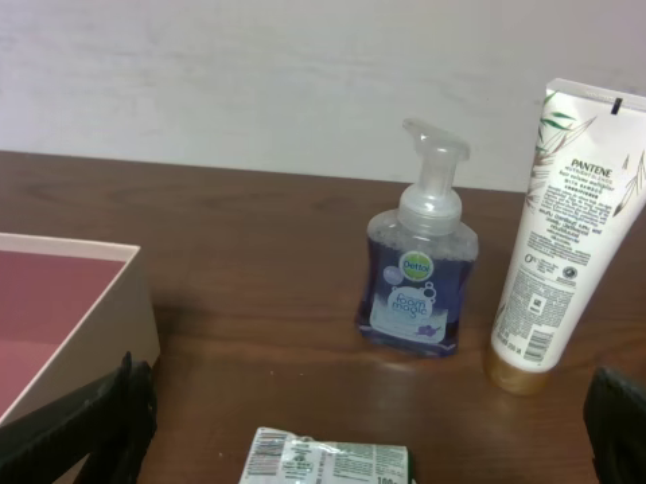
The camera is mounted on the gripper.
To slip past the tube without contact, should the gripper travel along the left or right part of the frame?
left
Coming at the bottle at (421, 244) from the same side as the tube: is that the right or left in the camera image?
right
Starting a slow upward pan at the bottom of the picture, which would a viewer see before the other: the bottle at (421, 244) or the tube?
the bottle
